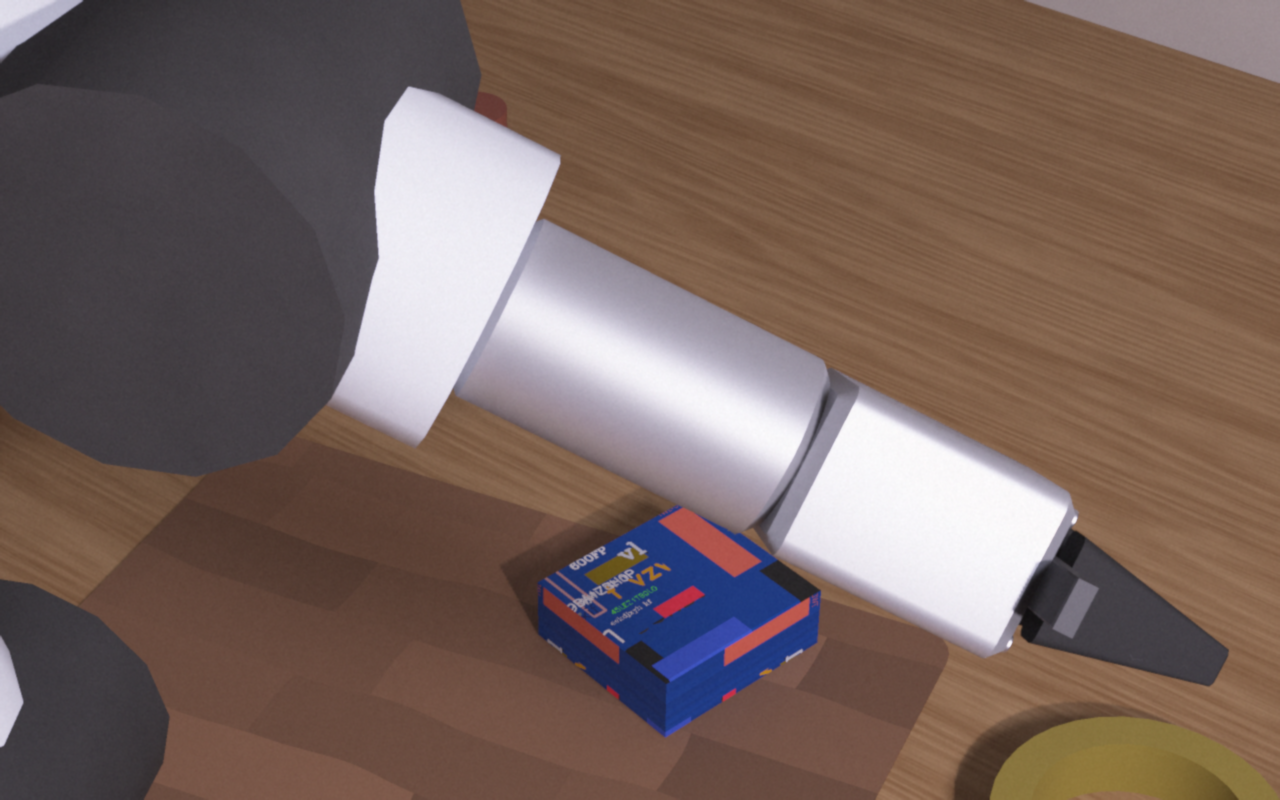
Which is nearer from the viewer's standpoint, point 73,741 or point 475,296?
point 475,296

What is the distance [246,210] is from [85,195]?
0.035m

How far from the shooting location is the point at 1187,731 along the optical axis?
852mm

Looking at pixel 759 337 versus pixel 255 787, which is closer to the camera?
pixel 759 337

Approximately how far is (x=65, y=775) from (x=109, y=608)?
25.4 cm

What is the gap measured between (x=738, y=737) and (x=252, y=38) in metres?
0.451

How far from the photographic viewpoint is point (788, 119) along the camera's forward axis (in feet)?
4.093

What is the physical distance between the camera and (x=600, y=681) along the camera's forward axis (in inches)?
35.37

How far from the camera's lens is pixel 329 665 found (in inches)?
35.74

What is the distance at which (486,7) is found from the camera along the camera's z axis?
1.345 metres

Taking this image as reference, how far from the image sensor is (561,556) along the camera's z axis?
96.1 centimetres

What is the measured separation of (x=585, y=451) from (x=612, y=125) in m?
0.719

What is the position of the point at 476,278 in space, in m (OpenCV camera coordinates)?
(-0.035, -0.026, 0.507)

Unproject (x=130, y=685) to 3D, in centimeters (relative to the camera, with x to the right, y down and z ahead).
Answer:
(-15.5, 8.7, 71.8)

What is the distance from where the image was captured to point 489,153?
20.46 inches

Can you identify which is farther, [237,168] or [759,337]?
[759,337]

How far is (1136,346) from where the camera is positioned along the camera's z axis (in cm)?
108.5
